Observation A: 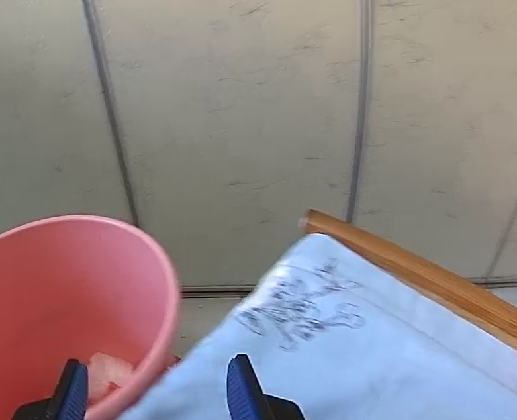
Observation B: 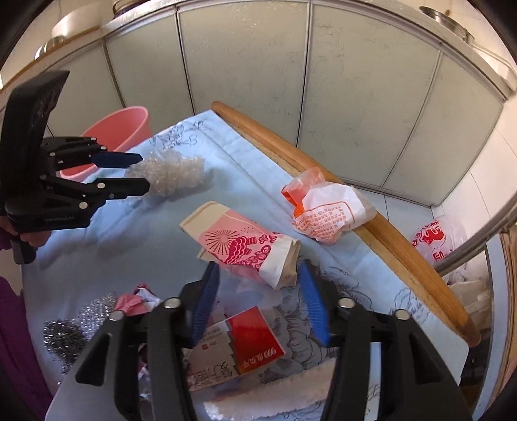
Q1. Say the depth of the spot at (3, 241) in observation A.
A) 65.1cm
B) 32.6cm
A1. B

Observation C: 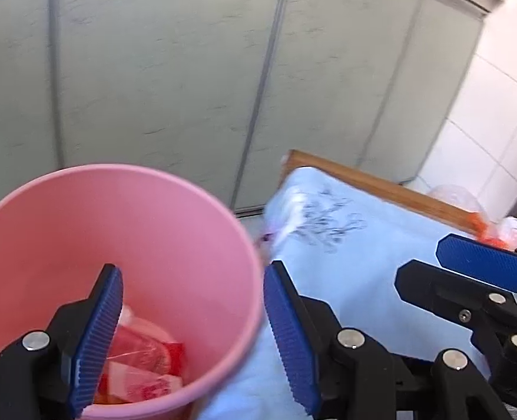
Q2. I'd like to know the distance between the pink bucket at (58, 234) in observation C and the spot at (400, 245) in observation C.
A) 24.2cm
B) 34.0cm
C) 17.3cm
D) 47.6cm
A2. B

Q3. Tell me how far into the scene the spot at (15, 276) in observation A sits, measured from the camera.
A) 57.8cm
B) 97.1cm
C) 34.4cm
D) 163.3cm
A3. C

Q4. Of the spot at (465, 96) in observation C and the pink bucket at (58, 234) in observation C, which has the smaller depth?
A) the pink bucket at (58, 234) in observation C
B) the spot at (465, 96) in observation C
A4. A

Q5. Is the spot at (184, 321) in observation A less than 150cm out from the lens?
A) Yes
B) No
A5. A

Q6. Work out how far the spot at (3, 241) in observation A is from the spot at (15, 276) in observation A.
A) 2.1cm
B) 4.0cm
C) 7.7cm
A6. B

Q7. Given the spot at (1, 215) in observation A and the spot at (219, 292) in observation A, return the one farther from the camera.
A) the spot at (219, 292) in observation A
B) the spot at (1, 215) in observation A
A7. A

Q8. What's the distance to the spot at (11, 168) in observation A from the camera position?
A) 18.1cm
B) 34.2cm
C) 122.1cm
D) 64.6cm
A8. D

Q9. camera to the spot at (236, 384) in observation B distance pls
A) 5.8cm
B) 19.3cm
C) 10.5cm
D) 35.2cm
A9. C

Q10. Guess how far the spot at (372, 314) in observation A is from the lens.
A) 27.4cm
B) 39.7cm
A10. A

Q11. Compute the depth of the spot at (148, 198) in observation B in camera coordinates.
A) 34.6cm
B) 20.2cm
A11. B

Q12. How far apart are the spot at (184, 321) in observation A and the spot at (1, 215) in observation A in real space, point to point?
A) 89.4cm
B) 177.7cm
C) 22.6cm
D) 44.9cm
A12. D

